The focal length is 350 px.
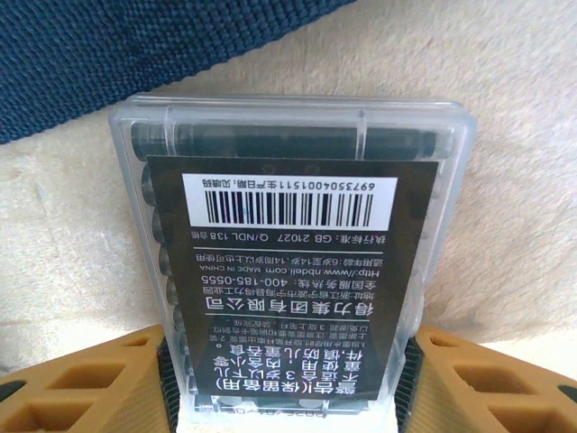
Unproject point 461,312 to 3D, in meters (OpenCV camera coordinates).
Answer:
(0.042, 0.024, 0.085)

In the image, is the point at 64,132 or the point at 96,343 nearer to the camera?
the point at 64,132

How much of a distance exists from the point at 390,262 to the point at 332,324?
0.018 meters

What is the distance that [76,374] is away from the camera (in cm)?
7.0

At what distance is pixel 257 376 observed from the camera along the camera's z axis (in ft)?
0.262

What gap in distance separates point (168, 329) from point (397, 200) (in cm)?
5.4

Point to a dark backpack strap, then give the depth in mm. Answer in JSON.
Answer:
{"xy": [135, 64], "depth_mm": 57}

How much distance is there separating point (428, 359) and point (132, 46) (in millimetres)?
80

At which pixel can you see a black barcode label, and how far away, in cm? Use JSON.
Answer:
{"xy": [288, 225], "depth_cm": 6.0}

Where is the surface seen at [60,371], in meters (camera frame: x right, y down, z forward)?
(-0.044, 0.030, 0.067)

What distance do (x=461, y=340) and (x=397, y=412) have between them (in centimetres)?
2.7

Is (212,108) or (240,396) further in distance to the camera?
(240,396)

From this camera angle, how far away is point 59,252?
0.080 meters

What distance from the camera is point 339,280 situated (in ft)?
0.215

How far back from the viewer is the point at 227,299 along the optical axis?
69mm

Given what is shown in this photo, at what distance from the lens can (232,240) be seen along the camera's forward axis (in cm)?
6.2

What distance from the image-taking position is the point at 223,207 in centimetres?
5.9

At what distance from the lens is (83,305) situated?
0.294ft
